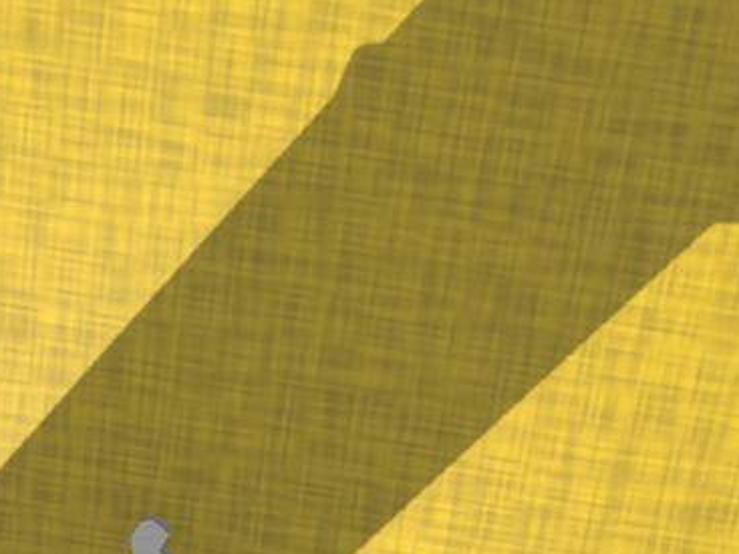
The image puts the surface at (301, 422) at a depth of 17 cm.
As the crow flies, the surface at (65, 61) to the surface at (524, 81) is 8 cm.
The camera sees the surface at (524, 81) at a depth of 16 cm.
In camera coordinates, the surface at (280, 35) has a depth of 16 cm.
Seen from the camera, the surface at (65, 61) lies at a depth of 16 cm.
